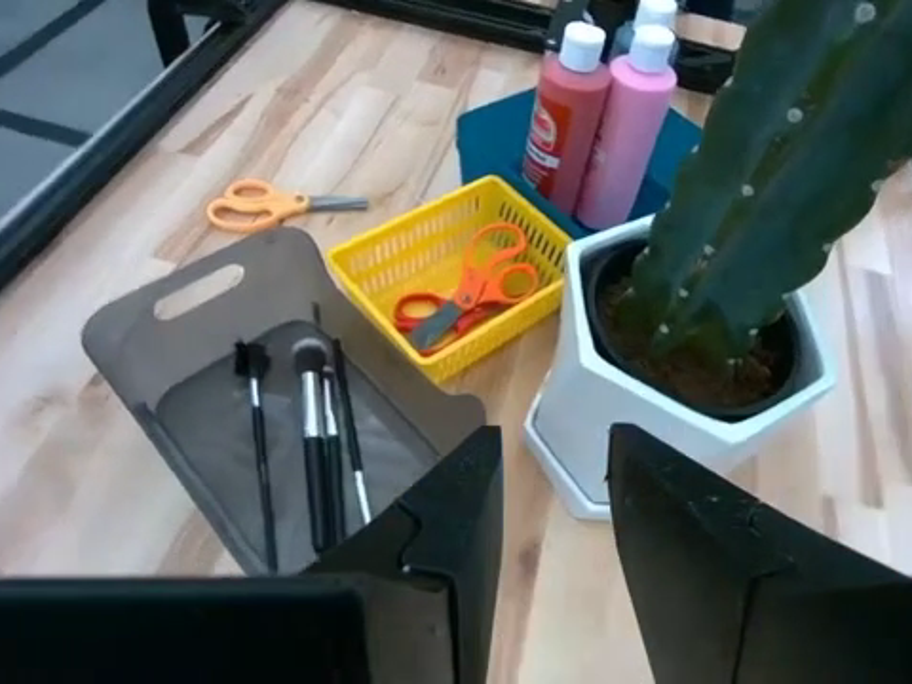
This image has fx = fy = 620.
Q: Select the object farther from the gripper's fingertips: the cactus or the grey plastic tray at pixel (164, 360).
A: The grey plastic tray.
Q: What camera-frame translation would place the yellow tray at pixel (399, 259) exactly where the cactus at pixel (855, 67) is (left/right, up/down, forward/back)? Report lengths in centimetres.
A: 17.9 centimeters to the right, 1.5 centimeters up, 27.8 centimeters back.
